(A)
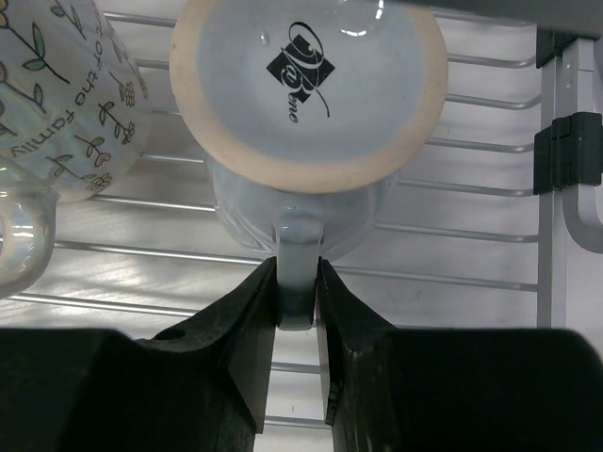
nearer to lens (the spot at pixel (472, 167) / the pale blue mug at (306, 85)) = pale blue mug at (306, 85)
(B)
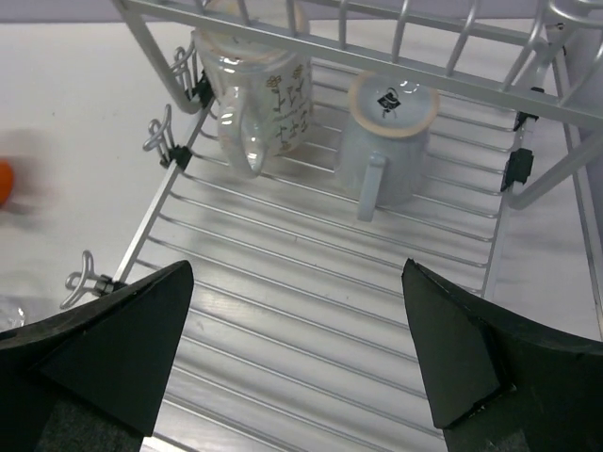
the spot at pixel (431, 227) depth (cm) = 38.0
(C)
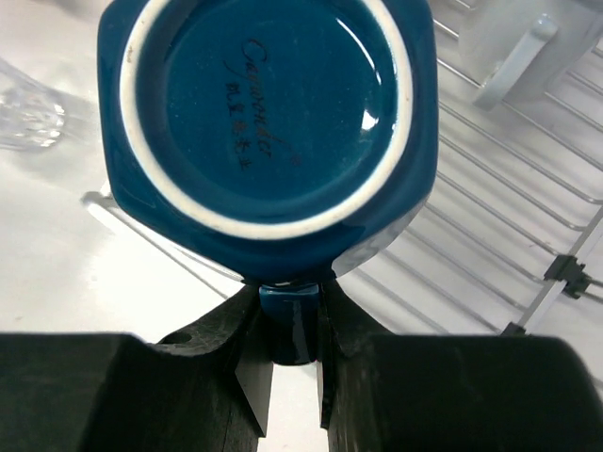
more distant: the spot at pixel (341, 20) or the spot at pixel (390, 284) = spot at pixel (390, 284)
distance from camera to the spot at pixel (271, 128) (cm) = 7.8
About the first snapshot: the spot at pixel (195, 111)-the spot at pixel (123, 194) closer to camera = spot at pixel (195, 111)
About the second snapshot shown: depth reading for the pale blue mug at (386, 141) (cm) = 27.0
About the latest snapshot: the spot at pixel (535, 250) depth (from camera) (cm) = 31.2
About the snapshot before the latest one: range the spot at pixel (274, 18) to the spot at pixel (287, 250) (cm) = 21.1
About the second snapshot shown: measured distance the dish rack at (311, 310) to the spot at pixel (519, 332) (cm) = 29.3
